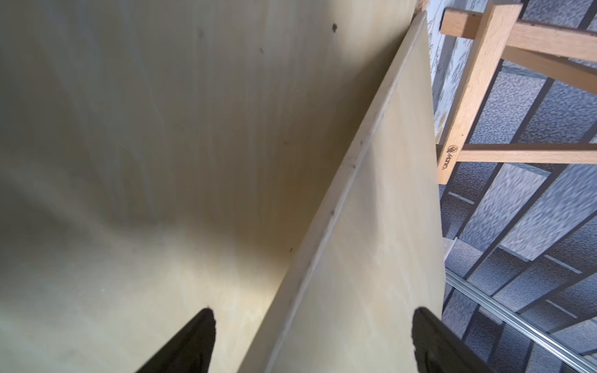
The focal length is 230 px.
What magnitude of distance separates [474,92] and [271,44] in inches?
9.24

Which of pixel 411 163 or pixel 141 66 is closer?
pixel 141 66

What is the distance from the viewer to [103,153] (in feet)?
0.239

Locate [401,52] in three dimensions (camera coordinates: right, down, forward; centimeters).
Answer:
(6.6, -8.0, 14.3)

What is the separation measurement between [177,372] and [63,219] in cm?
5.7

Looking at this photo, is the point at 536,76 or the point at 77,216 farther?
the point at 536,76

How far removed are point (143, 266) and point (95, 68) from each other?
6.9 centimetres

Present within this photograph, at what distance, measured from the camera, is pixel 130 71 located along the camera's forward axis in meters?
0.068

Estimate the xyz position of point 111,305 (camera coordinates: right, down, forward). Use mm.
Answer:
(-72, 43, 95)

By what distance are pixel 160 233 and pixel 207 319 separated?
0.037 meters

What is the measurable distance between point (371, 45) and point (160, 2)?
0.116 m

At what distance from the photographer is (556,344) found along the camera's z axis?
708 mm

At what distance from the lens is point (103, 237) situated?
0.274ft

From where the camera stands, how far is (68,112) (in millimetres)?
65

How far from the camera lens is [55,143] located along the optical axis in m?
0.067

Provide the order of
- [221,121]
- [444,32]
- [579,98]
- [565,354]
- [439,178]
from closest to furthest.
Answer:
1. [221,121]
2. [444,32]
3. [439,178]
4. [579,98]
5. [565,354]

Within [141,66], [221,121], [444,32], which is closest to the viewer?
[141,66]

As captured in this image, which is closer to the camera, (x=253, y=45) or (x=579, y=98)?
(x=253, y=45)

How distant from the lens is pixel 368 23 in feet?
0.425

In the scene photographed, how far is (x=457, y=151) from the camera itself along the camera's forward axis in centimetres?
27.6

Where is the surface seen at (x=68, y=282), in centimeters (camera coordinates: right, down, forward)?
(-7.5, 3.0, 8.1)

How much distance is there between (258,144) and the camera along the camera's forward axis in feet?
0.369

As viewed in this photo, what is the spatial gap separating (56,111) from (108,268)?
5.3cm
